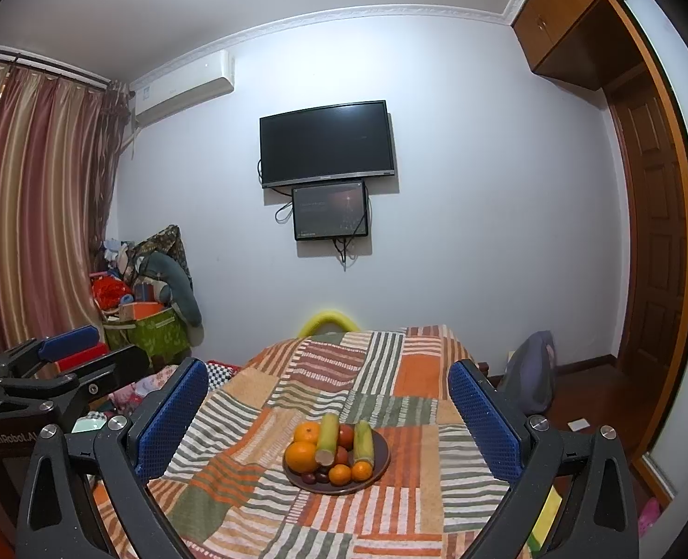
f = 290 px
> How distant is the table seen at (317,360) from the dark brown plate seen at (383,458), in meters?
Roughly 0.39m.
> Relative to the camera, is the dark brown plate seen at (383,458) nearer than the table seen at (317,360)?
Yep.
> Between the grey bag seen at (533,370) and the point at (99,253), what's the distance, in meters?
Estimated: 2.86m.
